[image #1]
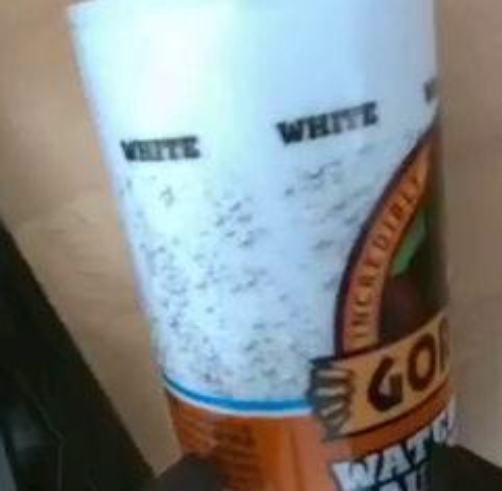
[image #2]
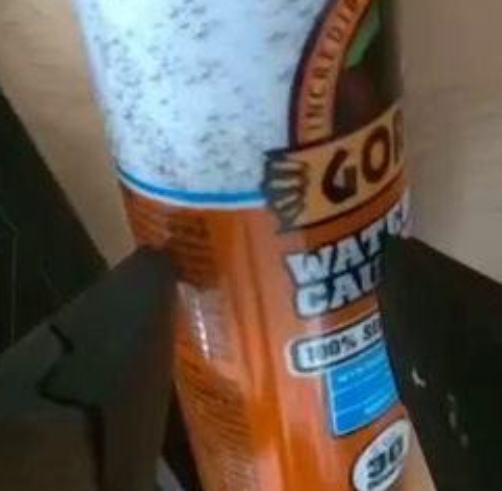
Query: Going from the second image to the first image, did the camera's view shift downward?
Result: No.
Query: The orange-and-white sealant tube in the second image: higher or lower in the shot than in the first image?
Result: Higher.
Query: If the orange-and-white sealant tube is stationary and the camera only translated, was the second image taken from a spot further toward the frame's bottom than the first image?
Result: Yes.
